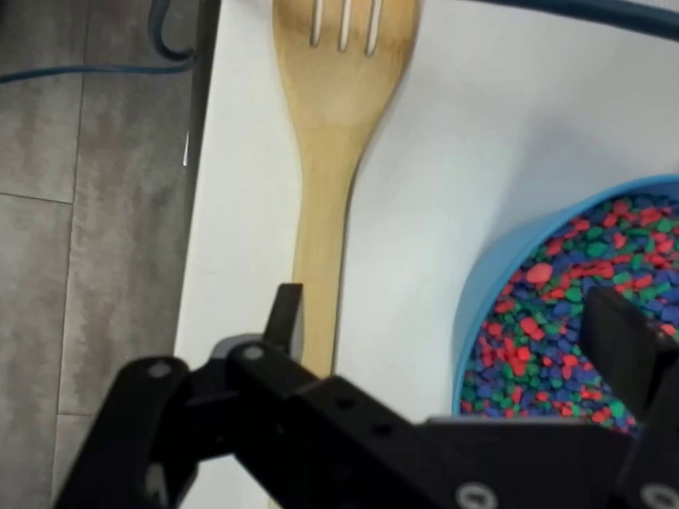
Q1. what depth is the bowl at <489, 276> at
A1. Roughly 21.5 centimetres

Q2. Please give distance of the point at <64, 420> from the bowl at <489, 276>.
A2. Roughly 119.2 centimetres

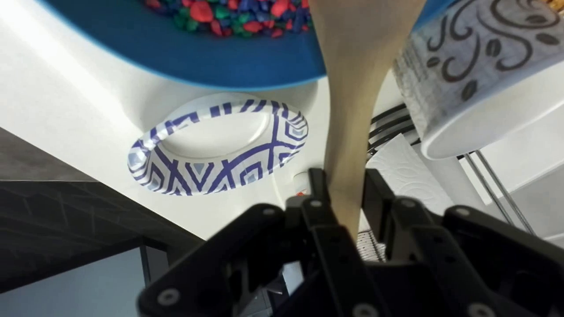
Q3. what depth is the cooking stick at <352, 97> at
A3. Roughly 15.3 centimetres

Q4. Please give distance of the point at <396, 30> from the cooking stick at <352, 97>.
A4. Roughly 3.4 centimetres

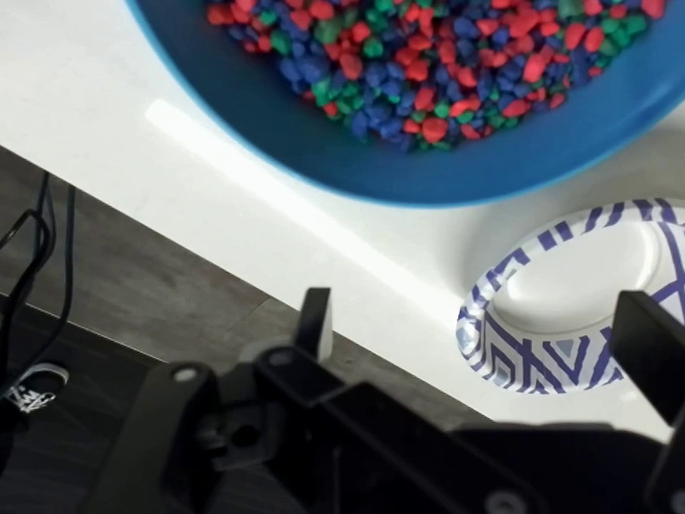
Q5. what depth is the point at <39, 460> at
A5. Roughly 204.0 centimetres

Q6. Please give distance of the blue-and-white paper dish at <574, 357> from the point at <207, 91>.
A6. Roughly 28.0 centimetres

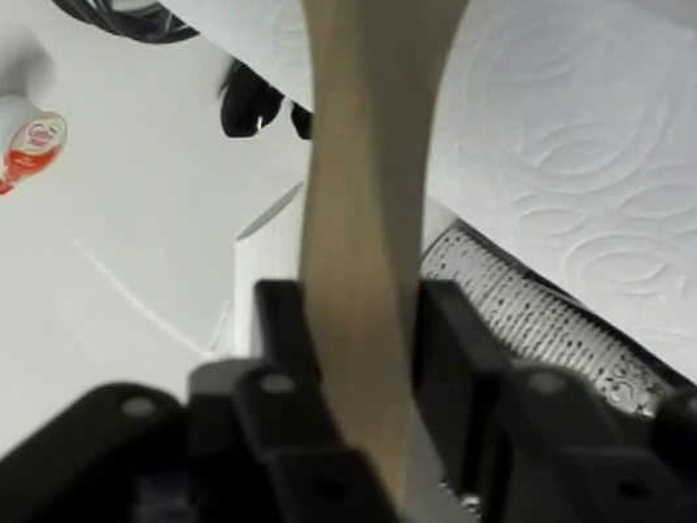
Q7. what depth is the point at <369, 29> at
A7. Roughly 16.2 centimetres

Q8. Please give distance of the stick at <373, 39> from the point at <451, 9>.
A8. Roughly 1.4 centimetres

